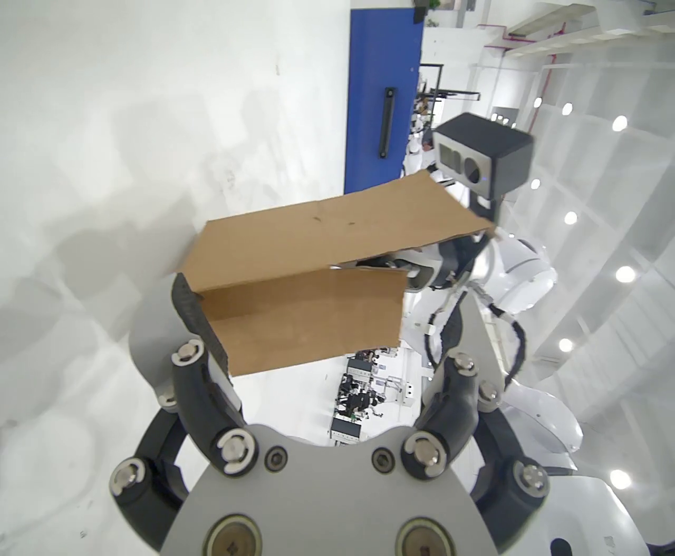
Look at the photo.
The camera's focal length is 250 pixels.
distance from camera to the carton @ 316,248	0.132 m
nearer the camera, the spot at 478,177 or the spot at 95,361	the spot at 95,361
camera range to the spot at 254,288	0.131 m
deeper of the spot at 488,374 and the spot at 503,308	the spot at 503,308
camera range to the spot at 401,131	0.556 m
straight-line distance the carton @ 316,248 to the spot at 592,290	6.821 m
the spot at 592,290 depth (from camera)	4.585 m
